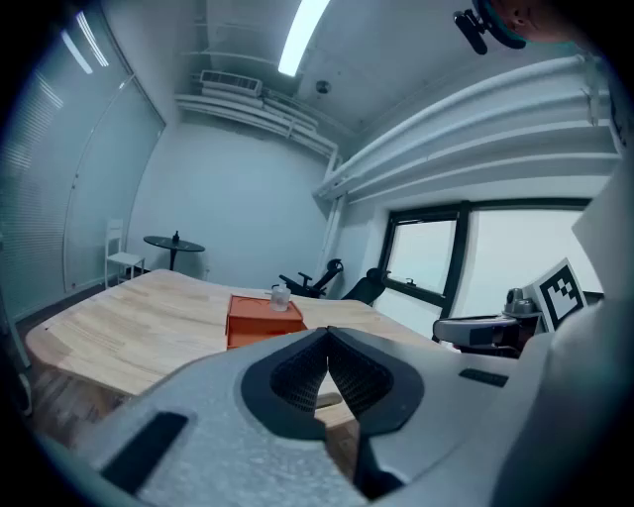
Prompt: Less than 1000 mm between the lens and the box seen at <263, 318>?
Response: yes

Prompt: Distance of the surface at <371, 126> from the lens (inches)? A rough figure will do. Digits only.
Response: 75

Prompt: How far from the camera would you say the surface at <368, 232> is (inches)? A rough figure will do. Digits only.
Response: 70

